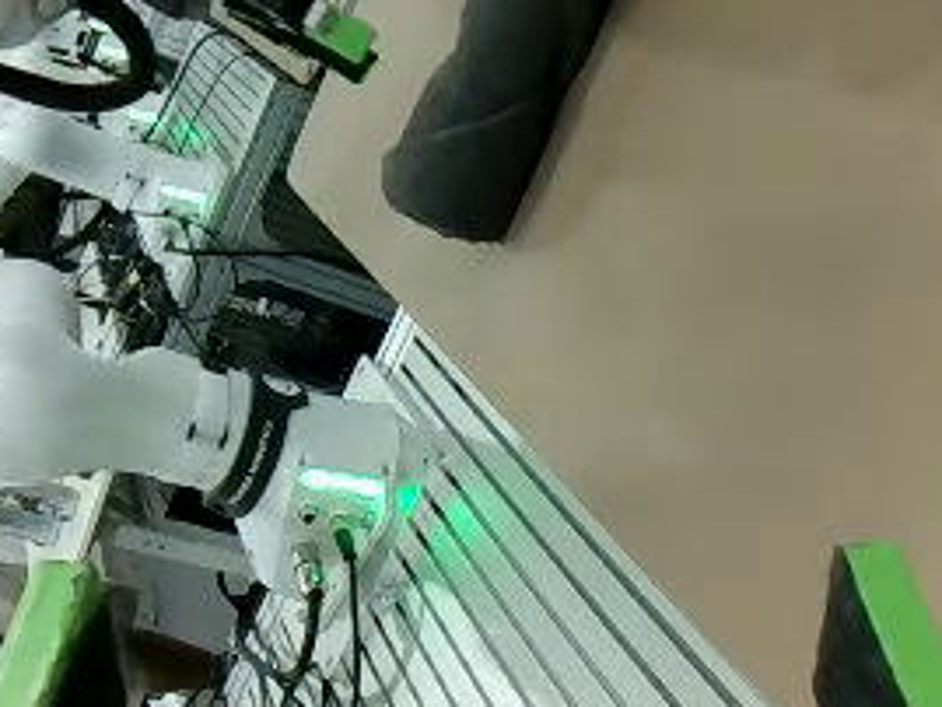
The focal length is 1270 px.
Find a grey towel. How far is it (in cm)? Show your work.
Pixel: (513, 71)
Edge pixels: (455, 42), (570, 94)
Size in the image = √((570 - 455)² + (94 - 42)²) = 126 px
Real size ≈ 7.5 cm
Distance from the camera = focal length · real size / size in the image = 1270 · 7.5 / 126 = 75.6 cm
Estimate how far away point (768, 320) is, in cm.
53.3
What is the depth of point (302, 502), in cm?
107.2
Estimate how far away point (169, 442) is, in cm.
103.3
